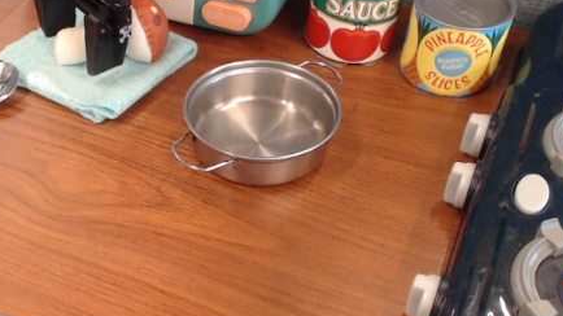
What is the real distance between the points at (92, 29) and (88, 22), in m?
0.005
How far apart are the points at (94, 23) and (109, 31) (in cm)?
1.3
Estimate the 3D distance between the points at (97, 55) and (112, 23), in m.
0.026
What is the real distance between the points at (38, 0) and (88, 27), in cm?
6.2
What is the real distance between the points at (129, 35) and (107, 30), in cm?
1.4
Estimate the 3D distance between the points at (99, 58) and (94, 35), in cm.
1.9
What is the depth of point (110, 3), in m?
0.488
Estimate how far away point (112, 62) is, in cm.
54.1
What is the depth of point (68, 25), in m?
0.573
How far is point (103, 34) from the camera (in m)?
0.505
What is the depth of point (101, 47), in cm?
51.2
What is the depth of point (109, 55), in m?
0.535
